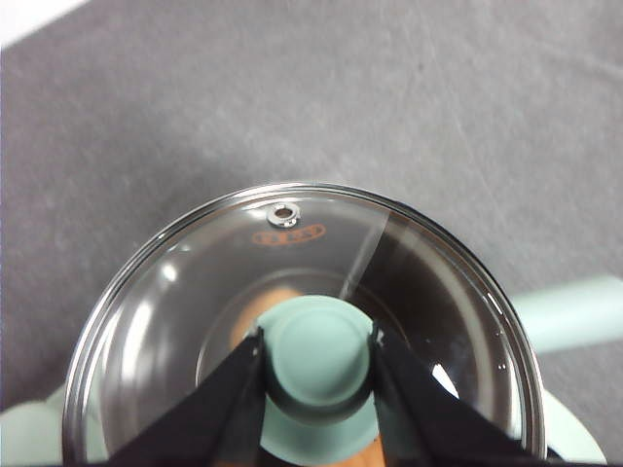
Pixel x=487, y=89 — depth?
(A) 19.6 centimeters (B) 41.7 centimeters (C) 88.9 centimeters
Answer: (B)
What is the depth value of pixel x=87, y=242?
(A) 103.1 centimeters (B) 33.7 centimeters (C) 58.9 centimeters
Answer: (B)
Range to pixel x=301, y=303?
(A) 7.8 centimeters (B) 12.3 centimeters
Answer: (B)
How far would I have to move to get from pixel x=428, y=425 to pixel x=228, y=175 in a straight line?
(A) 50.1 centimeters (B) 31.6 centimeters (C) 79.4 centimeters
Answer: (B)
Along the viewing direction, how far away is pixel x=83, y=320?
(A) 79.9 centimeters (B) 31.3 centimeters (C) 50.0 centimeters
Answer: (B)
